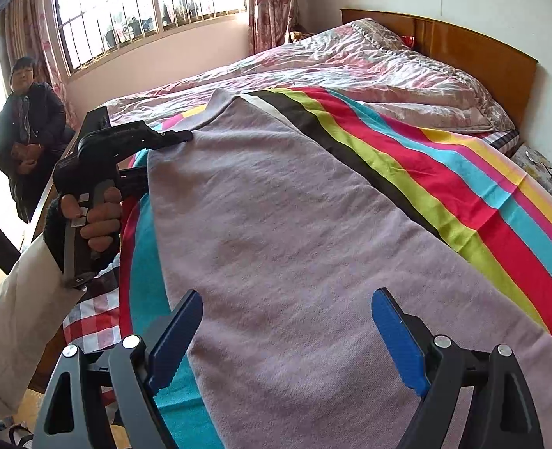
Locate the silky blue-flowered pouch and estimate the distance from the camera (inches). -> No silky blue-flowered pouch visible.
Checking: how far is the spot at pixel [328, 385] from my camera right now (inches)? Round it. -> ~4 inches.
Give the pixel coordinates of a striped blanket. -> [462, 182]
